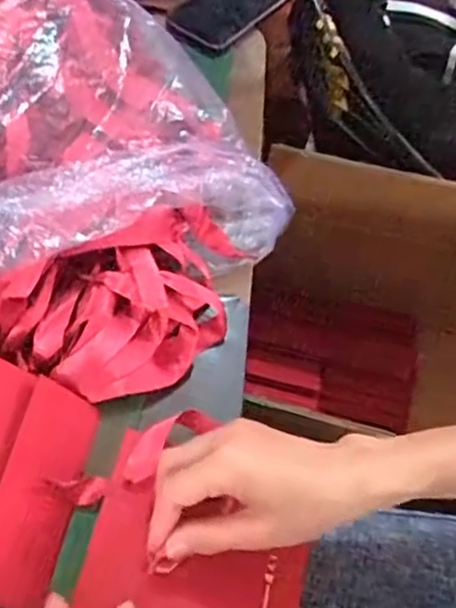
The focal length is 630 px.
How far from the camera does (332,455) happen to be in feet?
1.297

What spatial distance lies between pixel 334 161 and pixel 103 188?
1.196 feet

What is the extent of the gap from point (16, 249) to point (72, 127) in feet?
0.372

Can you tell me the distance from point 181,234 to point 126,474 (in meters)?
0.192

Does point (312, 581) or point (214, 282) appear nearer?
point (312, 581)

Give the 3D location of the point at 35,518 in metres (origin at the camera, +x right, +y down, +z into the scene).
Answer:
(-0.127, 0.140, 0.408)

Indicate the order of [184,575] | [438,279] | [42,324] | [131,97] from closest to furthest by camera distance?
1. [184,575]
2. [42,324]
3. [131,97]
4. [438,279]

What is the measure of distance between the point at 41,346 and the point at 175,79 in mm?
237

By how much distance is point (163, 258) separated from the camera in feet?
1.636

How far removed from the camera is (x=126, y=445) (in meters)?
0.439

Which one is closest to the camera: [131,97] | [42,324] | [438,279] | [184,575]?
[184,575]

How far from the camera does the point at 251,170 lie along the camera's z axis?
489mm

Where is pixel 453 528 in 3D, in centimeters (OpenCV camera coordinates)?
(17.1, 17.2, 52.1)

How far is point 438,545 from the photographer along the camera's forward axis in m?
0.499

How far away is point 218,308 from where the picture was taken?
502 mm

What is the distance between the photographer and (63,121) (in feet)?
1.555

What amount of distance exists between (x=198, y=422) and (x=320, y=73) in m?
0.484

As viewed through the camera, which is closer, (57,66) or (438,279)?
(57,66)

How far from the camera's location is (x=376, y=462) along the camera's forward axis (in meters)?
0.396

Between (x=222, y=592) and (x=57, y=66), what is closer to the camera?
(x=222, y=592)

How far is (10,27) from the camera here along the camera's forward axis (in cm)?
45.1

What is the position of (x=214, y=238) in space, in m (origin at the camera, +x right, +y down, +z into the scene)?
(-0.013, -0.056, 0.531)

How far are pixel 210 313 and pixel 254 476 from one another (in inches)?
6.20
